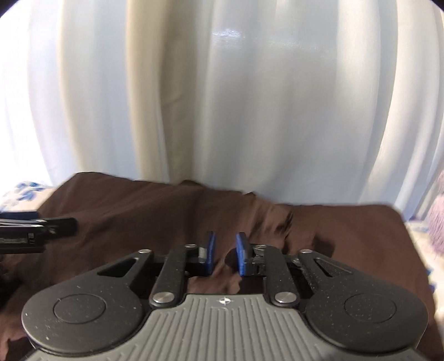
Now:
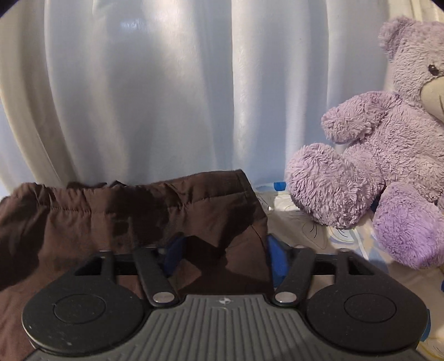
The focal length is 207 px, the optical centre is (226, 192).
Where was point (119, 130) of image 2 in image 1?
[273, 140]
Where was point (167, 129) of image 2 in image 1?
[322, 153]
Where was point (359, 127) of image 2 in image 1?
out of view
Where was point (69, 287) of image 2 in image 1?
on the gripper
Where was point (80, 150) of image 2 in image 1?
[215, 147]
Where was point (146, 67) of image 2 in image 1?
[320, 88]
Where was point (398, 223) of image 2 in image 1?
out of view
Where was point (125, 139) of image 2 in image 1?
[277, 151]
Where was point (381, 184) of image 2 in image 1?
out of view
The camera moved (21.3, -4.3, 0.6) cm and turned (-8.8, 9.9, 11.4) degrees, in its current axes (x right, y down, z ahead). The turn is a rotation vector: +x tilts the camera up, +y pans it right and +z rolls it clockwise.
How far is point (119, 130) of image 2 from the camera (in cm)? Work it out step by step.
In image 1: (273, 140)
Lens distortion: too large to triangulate
Depth: about 36.2 cm
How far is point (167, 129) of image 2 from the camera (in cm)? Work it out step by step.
In image 1: (322, 153)
Lens distortion: too large to triangulate
Depth: about 37.3 cm
